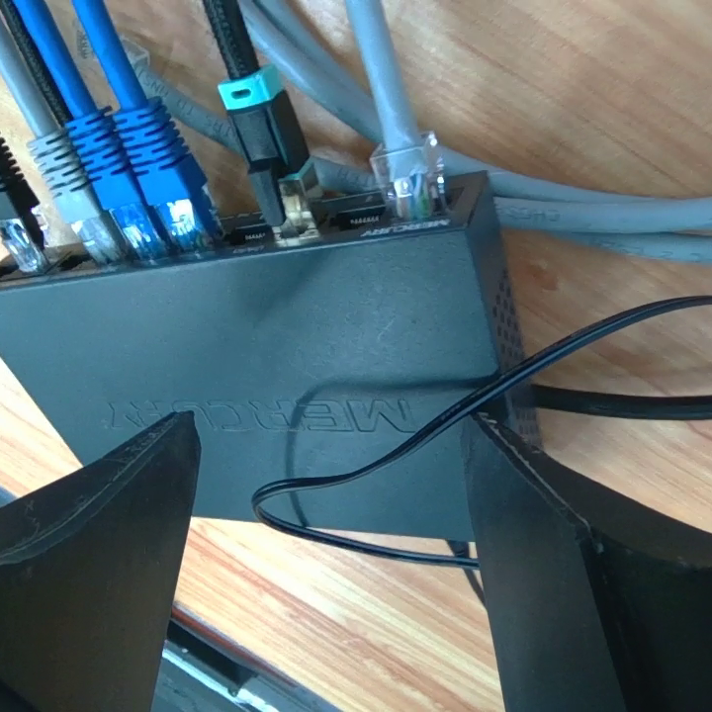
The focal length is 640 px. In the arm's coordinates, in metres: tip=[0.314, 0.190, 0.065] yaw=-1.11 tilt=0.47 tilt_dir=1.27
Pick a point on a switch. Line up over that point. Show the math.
Switch: pixel (299, 342)
Spot straight below the gripper: (343, 399)
Error right in the image ≈ -0.011 m
Error up in the image ≈ 0.014 m
Image right, in the arm's axes = (cos(yaw), sin(yaw)) = (cos(-1.11), sin(-1.11)) = (0.445, -0.896)
Image up, in the arm's axes = (-sin(yaw), cos(yaw)) = (0.896, 0.445)
Move = error right × image right + error up × image up = -0.011 × (0.445, -0.896) + 0.014 × (0.896, 0.445) = (0.008, 0.016) m
Goal = tip + move = (0.314, 0.190) + (0.008, 0.016) = (0.322, 0.206) m
Distance to move = √(0.008² + 0.016²) = 0.018 m
Lined up before moving (within 0.02 m)? 0.018 < 0.02, so yes
